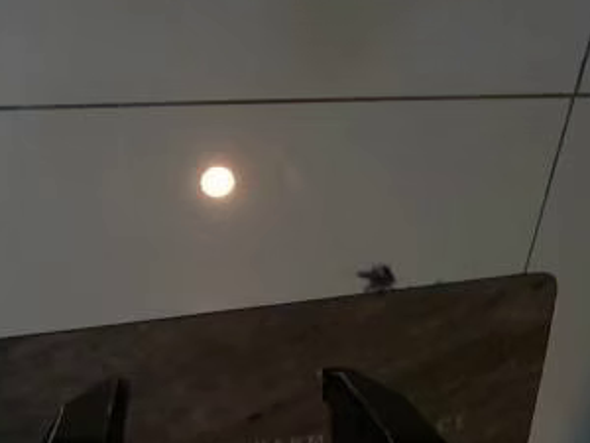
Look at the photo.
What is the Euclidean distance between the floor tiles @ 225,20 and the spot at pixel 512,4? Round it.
9 inches.

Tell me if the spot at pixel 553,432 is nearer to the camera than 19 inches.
No.

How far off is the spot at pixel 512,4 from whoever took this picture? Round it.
25 inches.

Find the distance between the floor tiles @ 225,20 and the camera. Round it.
24 inches.

